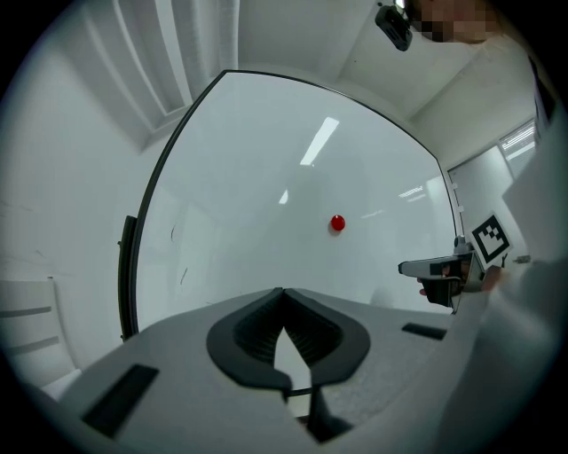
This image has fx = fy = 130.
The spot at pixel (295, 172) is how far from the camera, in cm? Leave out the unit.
25.7
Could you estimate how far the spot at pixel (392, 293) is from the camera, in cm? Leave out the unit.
24.8
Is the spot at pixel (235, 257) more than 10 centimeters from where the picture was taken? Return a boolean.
true
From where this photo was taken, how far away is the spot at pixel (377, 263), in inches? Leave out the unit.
9.9
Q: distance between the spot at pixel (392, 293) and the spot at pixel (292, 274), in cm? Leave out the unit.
26.1
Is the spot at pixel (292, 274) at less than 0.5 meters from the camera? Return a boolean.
true
